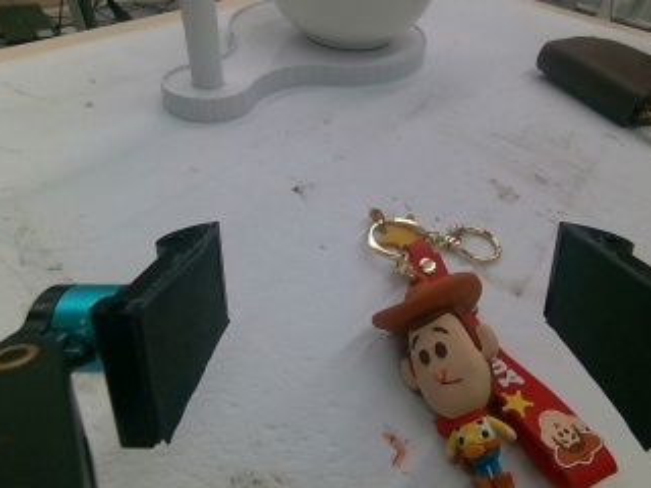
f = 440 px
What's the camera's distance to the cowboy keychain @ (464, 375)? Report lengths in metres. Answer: 0.136 metres
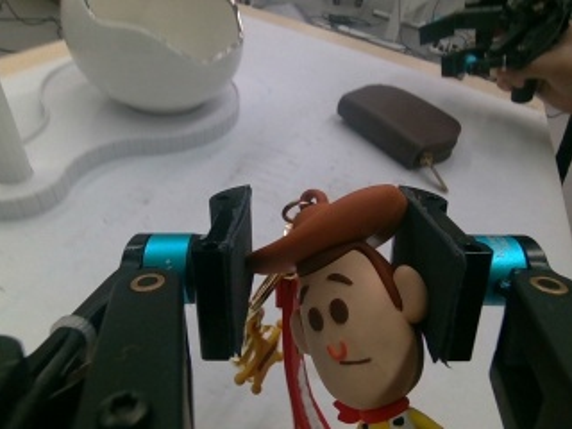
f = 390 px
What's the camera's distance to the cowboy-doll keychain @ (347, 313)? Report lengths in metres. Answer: 0.078 metres
